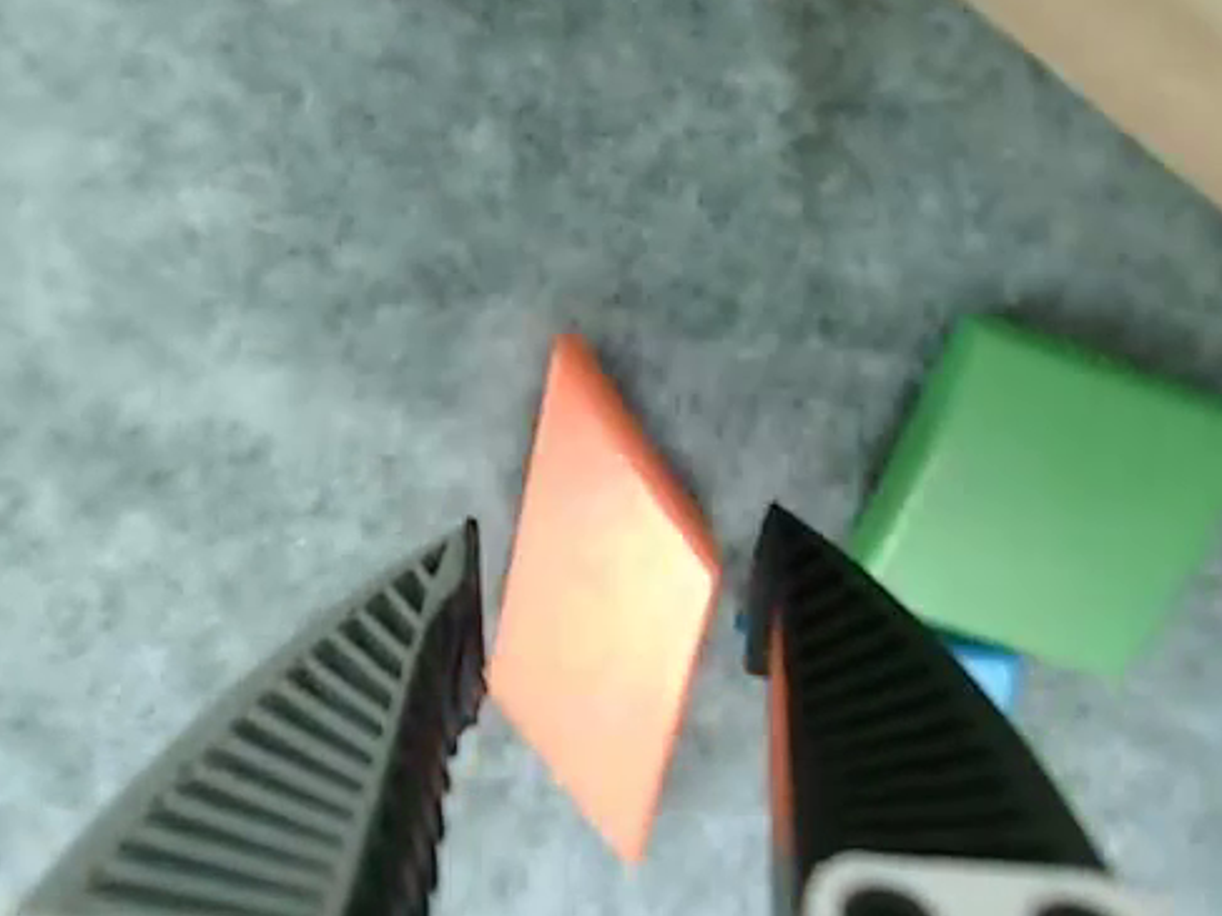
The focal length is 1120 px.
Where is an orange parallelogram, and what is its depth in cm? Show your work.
Pixel: (603, 593)
Opposite edges: (507, 577), (710, 621)
Size in pixels = √((710 - 507)² + (621 - 577)²) = 208 px
Physical size ≈ 2.8 cm
Depth = focal length × physical size / size in pixels = 1120 × 2.8 / 208 = 15.1 cm
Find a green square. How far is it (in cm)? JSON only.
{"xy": [1057, 495], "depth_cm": 13.6}
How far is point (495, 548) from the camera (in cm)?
15.3
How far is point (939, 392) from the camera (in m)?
0.134
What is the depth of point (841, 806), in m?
0.087
